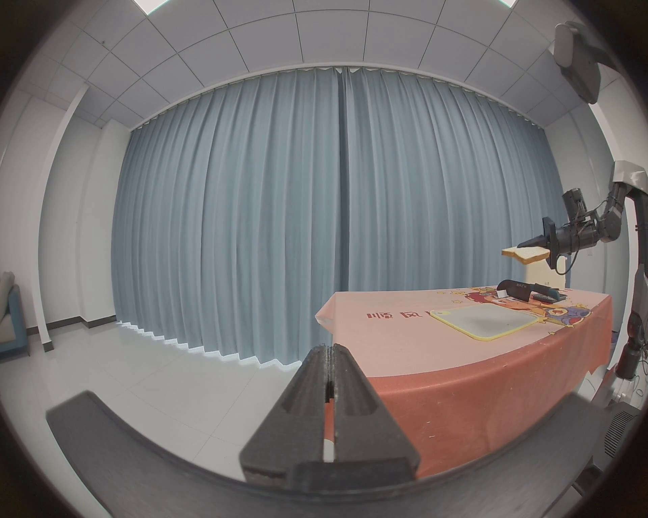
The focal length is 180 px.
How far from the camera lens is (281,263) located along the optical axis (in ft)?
4.123

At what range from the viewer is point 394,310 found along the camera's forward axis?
1.528ft

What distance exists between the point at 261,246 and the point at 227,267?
1.159ft

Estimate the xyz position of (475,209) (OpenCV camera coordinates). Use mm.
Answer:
(1279, -420, 1172)

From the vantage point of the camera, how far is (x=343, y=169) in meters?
1.234

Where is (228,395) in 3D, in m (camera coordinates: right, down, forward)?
(-0.641, 0.916, 0.899)

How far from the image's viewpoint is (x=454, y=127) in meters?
1.155

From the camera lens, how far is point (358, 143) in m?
1.214

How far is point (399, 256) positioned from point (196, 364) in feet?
6.170

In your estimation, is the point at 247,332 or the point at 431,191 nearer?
the point at 431,191

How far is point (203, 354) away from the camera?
1318mm

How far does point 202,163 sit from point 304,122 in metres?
1.001

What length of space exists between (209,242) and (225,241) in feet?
0.546

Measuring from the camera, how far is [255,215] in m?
1.274

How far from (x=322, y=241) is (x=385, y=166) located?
75.7 cm

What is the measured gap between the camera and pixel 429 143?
1184 mm

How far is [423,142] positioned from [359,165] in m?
0.632

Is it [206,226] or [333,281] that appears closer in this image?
[333,281]

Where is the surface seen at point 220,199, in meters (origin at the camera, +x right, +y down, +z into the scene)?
(-0.868, -0.492, 1.289)

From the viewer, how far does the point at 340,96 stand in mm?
1235

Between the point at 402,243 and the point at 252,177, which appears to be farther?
the point at 252,177
